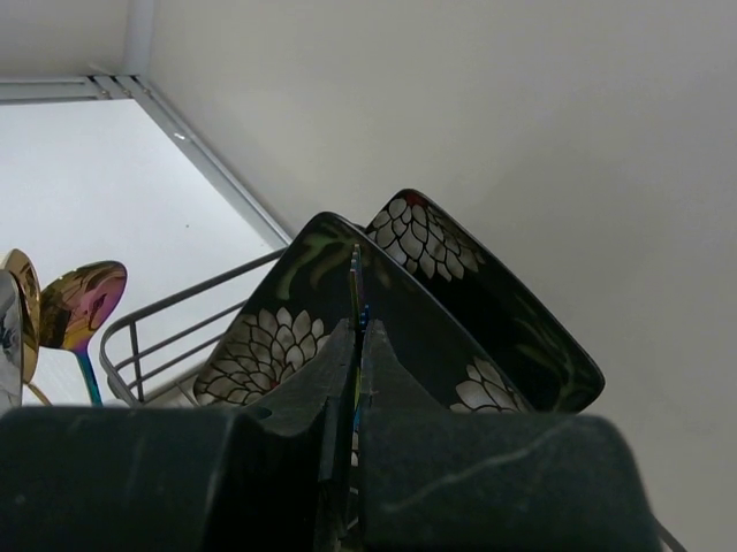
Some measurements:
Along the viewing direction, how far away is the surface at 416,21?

40.3 centimetres

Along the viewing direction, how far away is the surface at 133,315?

25.9 centimetres

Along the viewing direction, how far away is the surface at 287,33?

49.2 centimetres

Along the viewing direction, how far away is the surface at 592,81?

33.9 centimetres

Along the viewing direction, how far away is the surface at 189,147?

60.4 centimetres

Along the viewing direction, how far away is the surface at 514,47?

36.3 centimetres

